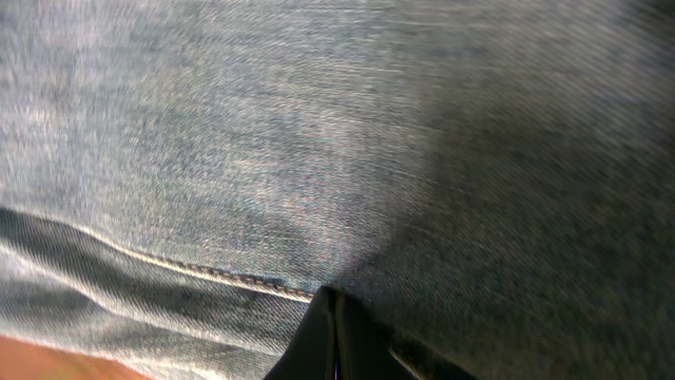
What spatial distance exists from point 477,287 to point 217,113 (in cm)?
9.0

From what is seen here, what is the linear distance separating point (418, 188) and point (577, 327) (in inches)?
2.03

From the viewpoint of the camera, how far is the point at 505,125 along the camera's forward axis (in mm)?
83

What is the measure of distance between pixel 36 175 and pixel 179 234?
6.5 centimetres

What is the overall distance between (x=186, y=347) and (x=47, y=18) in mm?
121

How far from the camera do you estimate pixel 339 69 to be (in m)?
0.094

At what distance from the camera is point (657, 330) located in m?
0.077

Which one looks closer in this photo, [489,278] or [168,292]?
[489,278]

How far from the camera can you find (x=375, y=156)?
0.310ft

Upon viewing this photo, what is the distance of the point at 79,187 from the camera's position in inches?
5.02

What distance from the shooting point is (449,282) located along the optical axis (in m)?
0.092

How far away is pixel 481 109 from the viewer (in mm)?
85

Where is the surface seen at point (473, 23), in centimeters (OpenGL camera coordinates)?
(3.3, 3.9, -8.1)

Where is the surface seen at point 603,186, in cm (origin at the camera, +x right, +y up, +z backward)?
(6.2, 0.1, -7.8)

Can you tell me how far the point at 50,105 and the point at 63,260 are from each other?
0.058 metres

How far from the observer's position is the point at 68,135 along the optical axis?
12.3 centimetres

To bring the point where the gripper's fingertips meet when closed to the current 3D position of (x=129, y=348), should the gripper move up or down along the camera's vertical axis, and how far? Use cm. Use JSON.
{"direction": "down", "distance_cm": 2.4}

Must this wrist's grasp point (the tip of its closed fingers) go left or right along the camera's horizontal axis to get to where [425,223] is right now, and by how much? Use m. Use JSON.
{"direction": "right", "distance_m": 0.025}

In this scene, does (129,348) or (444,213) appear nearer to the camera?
(444,213)

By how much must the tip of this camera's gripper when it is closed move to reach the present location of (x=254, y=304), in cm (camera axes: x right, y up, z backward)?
(-2.5, -0.2, -1.3)

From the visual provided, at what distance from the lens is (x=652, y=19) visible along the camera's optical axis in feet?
0.220

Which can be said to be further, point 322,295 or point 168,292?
point 168,292

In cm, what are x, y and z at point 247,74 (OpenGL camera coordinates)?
(-2.6, 3.4, -10.1)

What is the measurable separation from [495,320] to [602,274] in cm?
2.7

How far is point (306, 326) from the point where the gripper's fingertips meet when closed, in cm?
2.6
